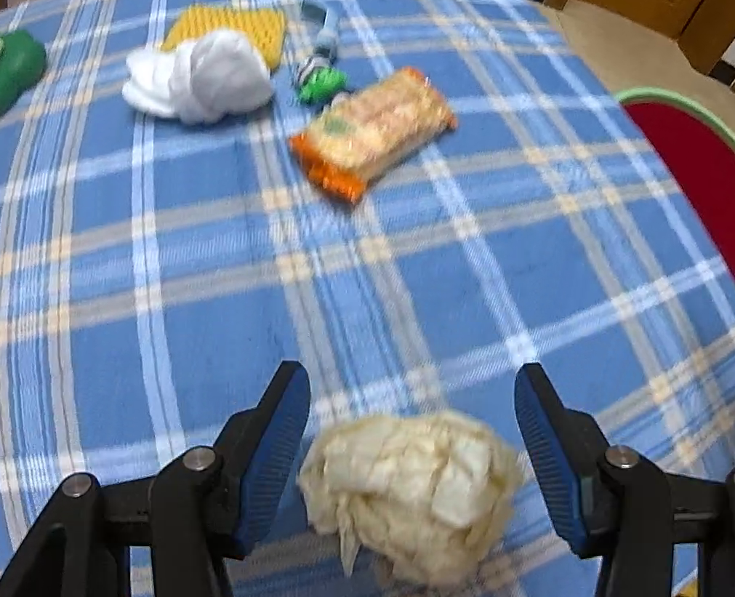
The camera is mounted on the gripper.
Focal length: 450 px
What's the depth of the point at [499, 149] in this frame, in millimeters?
244mm.
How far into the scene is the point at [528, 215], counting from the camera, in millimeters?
225mm.
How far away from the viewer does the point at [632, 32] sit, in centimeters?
157cm.
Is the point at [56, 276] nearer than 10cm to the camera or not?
No.
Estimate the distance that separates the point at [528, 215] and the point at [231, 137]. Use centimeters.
17cm.
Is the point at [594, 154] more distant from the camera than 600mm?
No.
